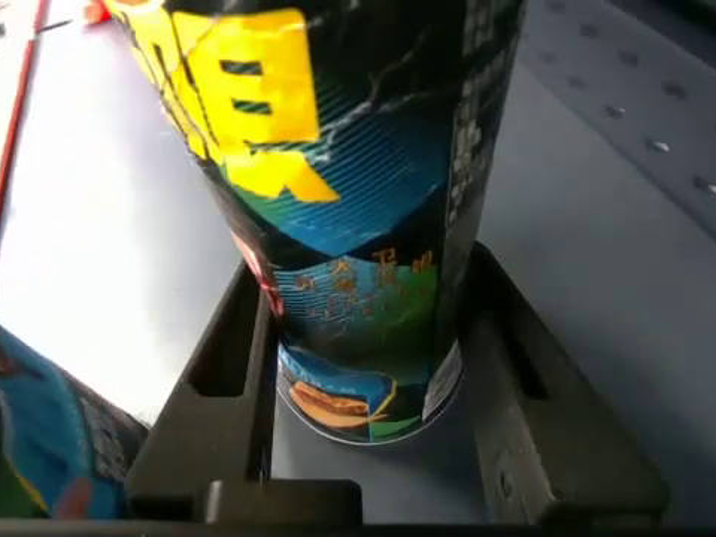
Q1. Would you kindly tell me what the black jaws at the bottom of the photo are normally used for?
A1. They are normally used for grasping and holding objects so they can be picked up or moved.

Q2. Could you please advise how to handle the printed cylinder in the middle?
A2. Grip it gently to avoid denting it.

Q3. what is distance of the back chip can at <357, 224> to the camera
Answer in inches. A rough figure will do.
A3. 3 inches from the camera.

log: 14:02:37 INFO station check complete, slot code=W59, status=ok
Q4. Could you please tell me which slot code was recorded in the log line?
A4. The slot code is W59.

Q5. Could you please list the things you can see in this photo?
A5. I can see a dark cylindrical can with colourful printing between two black gripper jaws, part of another colourful item at the lower left, a grey surface, and a grey strip with holes.

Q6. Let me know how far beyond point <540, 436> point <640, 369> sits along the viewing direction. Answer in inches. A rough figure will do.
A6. by 3 inches

